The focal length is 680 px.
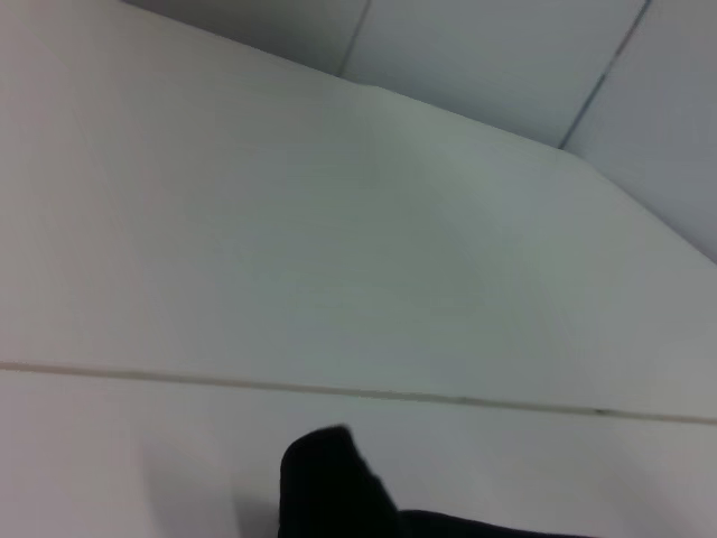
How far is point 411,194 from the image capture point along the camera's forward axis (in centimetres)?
61.2

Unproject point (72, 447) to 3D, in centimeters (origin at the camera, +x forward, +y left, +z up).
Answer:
(24.1, 9.7, -6.1)

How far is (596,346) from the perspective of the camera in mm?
508

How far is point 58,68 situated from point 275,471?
1.243 ft

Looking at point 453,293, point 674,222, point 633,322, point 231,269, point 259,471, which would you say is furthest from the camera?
point 674,222

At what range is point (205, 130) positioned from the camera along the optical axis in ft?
1.747

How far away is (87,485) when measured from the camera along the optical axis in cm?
23.2

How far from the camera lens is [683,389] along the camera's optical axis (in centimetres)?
51.0

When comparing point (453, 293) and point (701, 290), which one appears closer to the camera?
point (453, 293)

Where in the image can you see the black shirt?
[329,488]

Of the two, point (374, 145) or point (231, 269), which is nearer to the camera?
point (231, 269)

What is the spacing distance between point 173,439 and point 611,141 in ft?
3.026

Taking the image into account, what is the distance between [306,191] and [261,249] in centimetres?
11.6

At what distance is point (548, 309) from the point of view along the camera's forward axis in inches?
20.75

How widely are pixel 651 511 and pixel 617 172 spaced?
0.746 metres

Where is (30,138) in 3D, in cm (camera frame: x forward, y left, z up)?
(40.8, 18.9, 8.0)

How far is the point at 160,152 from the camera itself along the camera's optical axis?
466 millimetres

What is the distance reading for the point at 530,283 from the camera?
55.8cm
